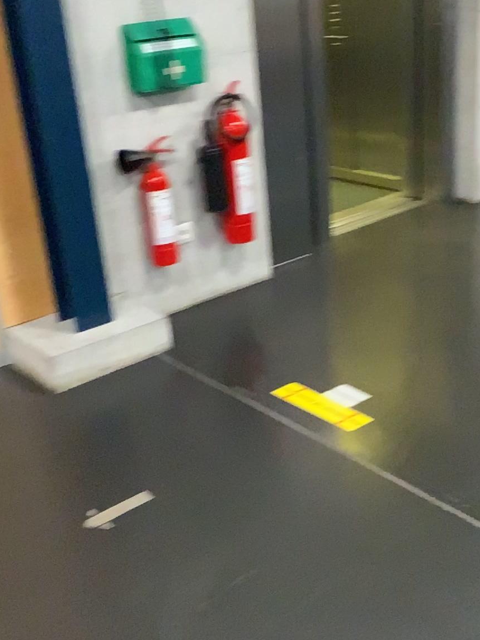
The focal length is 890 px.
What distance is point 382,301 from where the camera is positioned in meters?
3.82

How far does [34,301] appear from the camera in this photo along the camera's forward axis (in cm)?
350

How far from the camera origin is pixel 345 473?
8.64 feet

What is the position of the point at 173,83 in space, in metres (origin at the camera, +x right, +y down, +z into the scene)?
(-0.27, -0.97, 3.65)

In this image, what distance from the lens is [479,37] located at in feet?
15.7

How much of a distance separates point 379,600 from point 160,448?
0.98 m

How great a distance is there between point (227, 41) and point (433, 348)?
1591mm

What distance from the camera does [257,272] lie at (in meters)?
4.23

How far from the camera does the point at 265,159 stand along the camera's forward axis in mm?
4184

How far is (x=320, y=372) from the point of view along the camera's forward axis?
3.25 metres

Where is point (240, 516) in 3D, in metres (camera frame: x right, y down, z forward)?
(0.00, 0.54, 2.50)

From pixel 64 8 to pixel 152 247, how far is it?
1.04 m

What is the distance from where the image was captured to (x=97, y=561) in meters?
2.37

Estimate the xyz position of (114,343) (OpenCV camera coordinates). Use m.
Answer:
(-0.48, 0.09, 3.45)

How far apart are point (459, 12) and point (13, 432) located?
3.25m

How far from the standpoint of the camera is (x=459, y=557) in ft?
7.34

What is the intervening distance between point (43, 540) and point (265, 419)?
2.74 feet
